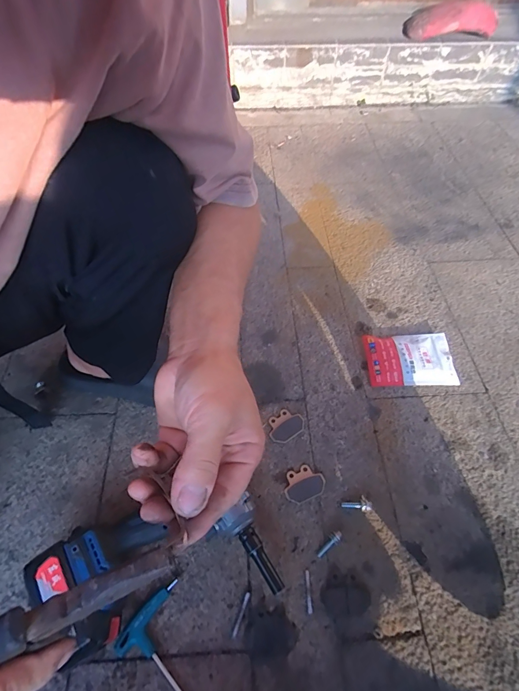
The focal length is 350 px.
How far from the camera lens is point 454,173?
0.877m

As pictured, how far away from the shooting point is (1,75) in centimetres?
17.0

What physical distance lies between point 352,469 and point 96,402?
0.405 meters

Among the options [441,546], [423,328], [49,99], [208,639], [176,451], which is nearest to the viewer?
[49,99]

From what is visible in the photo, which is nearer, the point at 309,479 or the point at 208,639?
the point at 208,639

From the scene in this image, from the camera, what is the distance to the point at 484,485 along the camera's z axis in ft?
1.609

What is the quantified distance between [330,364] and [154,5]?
496 mm

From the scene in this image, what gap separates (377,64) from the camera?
970 mm

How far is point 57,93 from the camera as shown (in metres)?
0.188

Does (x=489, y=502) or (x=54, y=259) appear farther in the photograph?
(x=489, y=502)

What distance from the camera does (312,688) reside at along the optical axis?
0.378 metres

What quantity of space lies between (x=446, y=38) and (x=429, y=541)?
119.7 centimetres

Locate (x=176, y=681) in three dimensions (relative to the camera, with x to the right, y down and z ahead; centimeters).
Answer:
(-9.0, 36.1, 37.8)

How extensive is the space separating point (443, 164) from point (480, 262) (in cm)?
33.2

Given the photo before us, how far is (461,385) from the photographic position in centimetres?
57.5

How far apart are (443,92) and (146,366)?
1.162m

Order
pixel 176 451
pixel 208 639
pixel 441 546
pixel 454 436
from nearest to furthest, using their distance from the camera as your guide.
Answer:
pixel 176 451
pixel 208 639
pixel 441 546
pixel 454 436

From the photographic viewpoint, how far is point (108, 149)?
22.0 centimetres

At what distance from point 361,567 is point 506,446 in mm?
280

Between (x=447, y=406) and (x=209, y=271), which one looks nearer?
(x=209, y=271)

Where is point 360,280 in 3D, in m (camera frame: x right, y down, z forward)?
(0.201, -0.129, 0.700)

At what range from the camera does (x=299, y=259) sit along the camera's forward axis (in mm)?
730

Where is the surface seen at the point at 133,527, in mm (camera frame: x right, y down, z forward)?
(-148, 214, 411)
